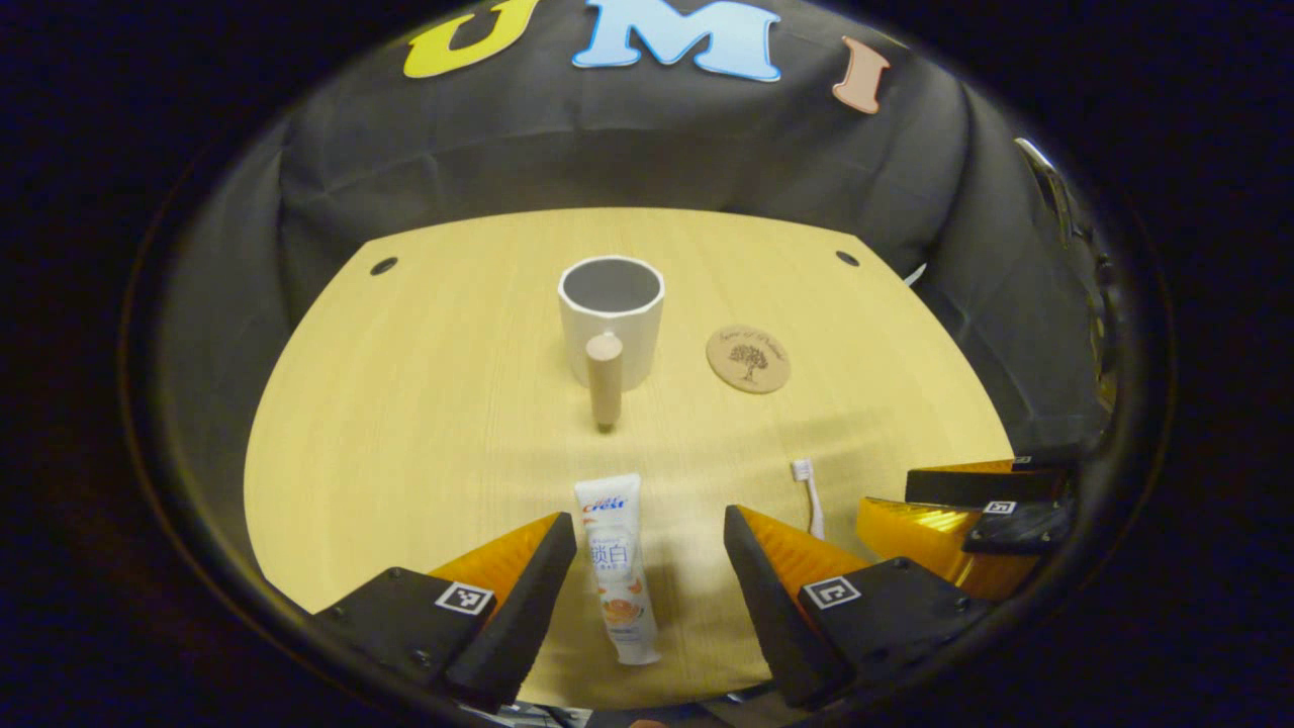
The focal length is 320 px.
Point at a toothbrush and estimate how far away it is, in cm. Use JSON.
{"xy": [802, 466], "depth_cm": 22.2}
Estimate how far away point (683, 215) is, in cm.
54.0
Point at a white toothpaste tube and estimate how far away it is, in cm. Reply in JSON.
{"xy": [599, 517], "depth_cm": 16.7}
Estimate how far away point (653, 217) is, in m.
0.521
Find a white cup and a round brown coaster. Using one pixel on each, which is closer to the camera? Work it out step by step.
White cup: pixel (609, 286), depth ~ 25.6 cm
Round brown coaster: pixel (748, 357), depth ~ 30.4 cm
Depths: 25.6 < 30.4
Closer: white cup
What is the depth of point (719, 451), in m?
0.234
